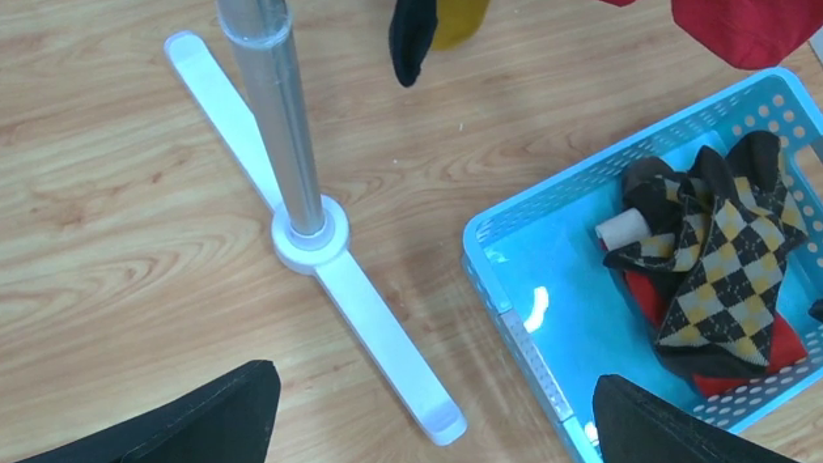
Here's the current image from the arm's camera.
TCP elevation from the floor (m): 0.288
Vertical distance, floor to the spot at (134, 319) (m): 0.000
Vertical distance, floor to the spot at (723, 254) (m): 0.091
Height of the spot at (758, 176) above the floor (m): 0.053
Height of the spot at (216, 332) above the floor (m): 0.000
